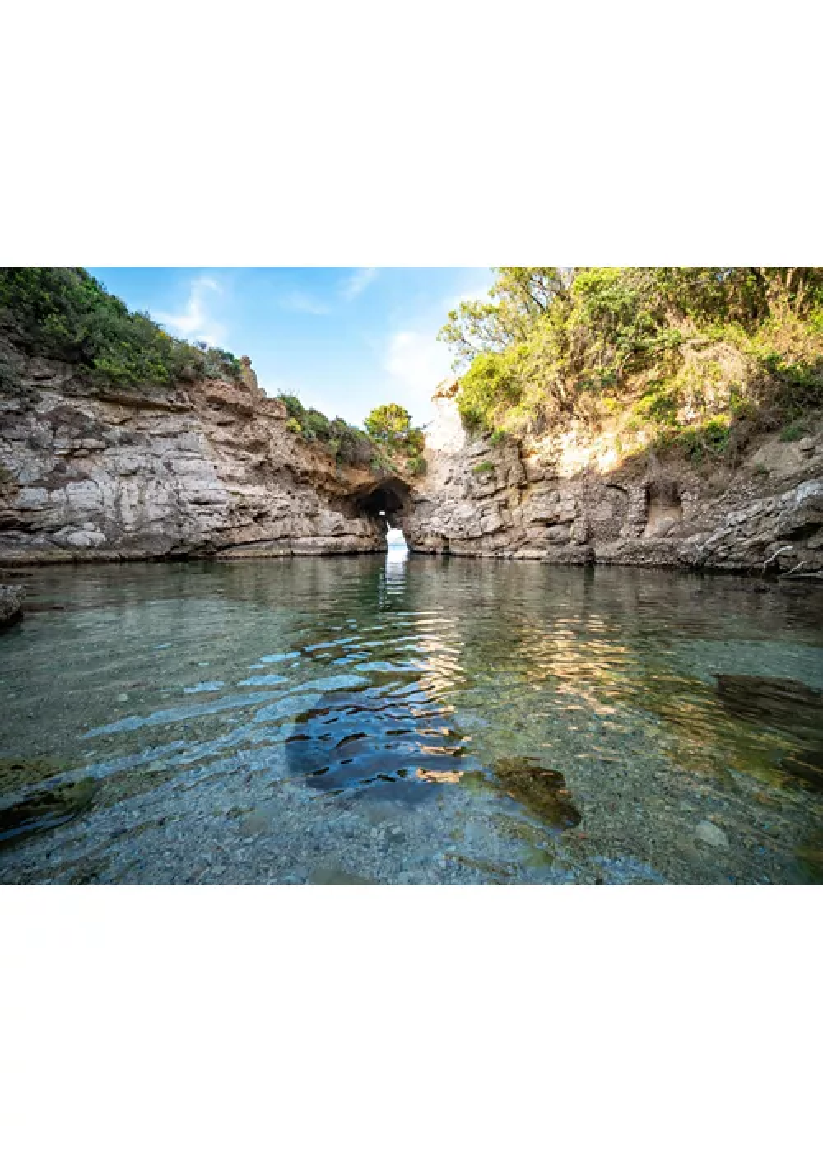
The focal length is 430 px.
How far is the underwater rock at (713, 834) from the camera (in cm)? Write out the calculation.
Edge pixels: (695, 825), (728, 843)
Actual size ≈ 16.4 cm
Size in pixels = √((728 - 695)² + (843 - 825)²) = 38 px
Depth = focal length · actual size / size in pixels = 430 · 16.4 / 38 = 185.6 cm
